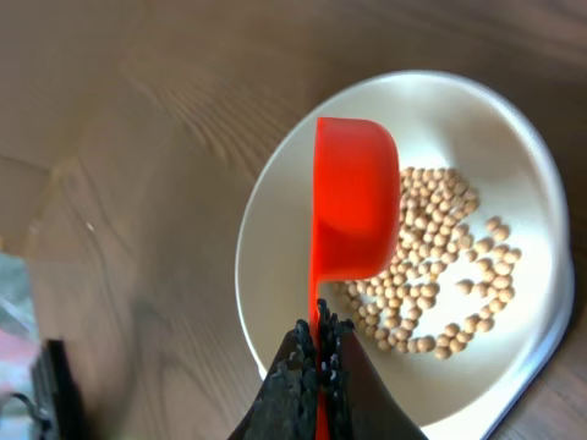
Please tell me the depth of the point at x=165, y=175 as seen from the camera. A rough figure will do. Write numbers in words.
Fifty-four centimetres.

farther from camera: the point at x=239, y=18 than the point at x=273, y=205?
Yep.

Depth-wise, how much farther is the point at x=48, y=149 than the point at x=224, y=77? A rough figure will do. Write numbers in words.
Thirty centimetres.

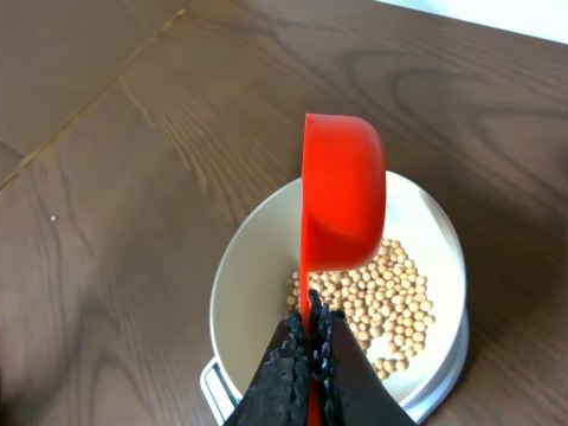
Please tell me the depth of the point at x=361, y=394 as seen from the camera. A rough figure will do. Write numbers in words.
Six centimetres.

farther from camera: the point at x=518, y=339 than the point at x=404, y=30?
Nope.

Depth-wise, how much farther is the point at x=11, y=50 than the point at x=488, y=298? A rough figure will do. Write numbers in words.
Forty-five centimetres.

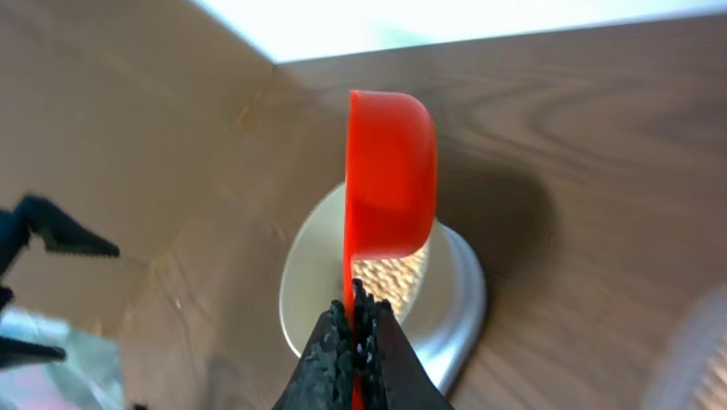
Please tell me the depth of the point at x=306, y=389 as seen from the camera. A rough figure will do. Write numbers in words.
Seven centimetres.

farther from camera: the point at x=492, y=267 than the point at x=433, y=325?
Yep.

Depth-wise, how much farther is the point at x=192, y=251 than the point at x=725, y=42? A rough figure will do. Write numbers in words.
Fifty-six centimetres.

